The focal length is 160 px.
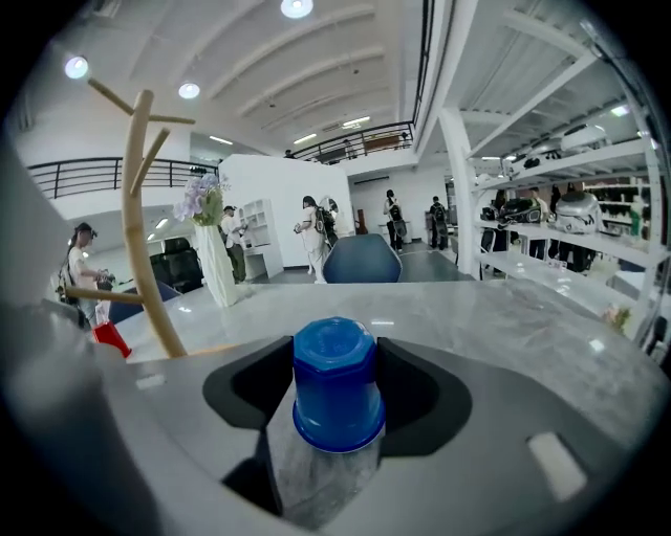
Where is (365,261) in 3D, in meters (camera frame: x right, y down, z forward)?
(0.168, 0.000, 0.910)

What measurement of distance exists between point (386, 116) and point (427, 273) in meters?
7.408

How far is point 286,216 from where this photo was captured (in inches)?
145.02

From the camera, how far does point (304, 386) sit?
0.242 ft

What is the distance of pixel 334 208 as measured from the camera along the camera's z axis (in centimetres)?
323.8

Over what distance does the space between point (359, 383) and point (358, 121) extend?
28.142 feet

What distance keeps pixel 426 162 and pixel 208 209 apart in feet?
17.321

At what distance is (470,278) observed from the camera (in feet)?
5.688

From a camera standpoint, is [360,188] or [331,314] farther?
[360,188]

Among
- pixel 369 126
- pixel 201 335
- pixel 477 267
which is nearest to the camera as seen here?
pixel 201 335

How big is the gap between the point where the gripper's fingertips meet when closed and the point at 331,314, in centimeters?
17.1

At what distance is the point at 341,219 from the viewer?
3207 millimetres

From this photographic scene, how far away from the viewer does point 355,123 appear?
5819 millimetres

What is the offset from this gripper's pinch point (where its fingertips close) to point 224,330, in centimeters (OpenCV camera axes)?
(-20.5, 7.9, 14.5)

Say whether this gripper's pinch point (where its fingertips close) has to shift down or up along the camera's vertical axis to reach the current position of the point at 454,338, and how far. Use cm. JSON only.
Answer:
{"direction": "down", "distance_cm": 4.1}

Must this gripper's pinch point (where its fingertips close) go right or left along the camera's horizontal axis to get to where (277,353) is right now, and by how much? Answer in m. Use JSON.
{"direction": "left", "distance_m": 0.025}

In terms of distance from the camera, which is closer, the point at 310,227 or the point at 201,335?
the point at 201,335

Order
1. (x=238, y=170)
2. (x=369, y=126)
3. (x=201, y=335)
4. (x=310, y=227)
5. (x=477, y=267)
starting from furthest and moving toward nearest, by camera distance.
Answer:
(x=369, y=126) → (x=238, y=170) → (x=310, y=227) → (x=477, y=267) → (x=201, y=335)

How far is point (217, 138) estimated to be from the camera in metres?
4.122

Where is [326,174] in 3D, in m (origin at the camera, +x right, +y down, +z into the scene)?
(-0.211, -1.853, 3.130)

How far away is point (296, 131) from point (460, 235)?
826.5 cm

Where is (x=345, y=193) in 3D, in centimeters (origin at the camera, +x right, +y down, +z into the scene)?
(18.4, -140.3, 311.3)

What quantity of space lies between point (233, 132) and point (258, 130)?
137.4 cm

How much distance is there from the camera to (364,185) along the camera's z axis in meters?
4.942

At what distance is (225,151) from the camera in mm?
5406

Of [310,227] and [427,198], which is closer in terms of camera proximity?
[310,227]

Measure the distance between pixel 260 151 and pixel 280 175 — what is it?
13.984 feet
